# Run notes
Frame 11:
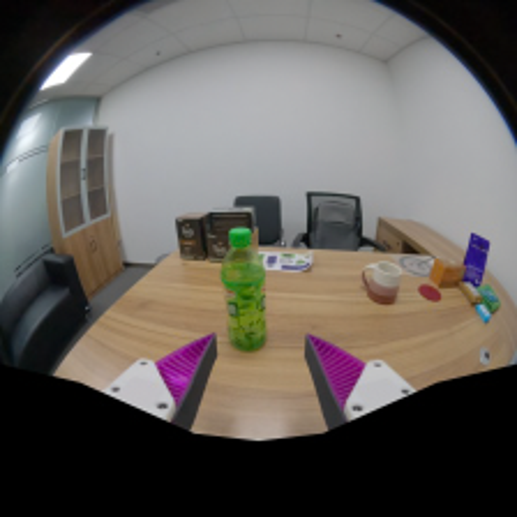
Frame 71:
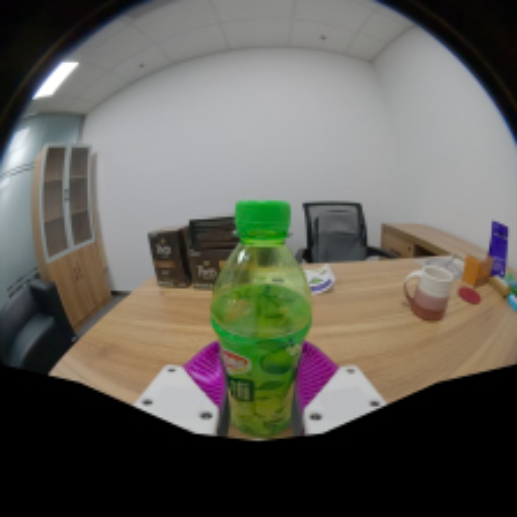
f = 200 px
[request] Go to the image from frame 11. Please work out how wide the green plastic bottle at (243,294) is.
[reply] About 5.4 centimeters.
